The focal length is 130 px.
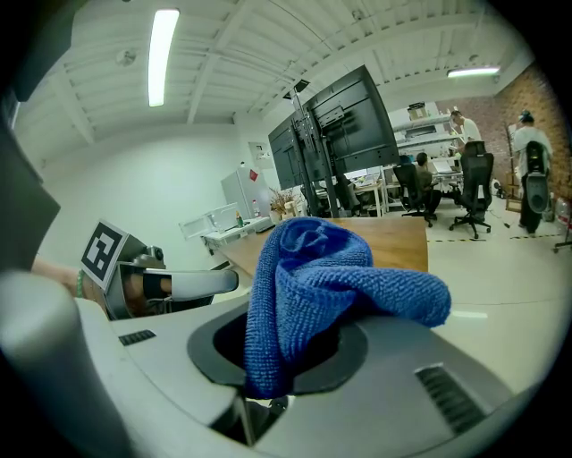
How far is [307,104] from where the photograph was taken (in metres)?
0.892

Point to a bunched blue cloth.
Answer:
(313, 278)

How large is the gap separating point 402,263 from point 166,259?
2.614 meters

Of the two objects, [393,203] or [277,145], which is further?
[393,203]

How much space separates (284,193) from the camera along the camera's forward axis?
0.894 m

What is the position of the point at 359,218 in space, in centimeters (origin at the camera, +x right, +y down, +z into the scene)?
(40.0, -5.1, 66.3)

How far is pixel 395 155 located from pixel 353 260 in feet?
3.019

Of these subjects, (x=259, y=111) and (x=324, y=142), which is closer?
(x=324, y=142)

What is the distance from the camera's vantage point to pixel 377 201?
6.635 ft

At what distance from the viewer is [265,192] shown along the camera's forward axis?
7.236ft

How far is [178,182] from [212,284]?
2449 mm

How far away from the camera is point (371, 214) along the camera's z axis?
239.9cm

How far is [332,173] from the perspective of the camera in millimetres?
933

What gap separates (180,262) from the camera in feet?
5.996

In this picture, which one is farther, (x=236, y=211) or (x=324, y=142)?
(x=236, y=211)

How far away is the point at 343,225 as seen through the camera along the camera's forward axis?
63.6 cm

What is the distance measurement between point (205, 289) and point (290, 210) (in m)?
0.702

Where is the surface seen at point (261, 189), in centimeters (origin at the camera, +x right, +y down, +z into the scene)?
(-37.5, -63.5, 213.2)
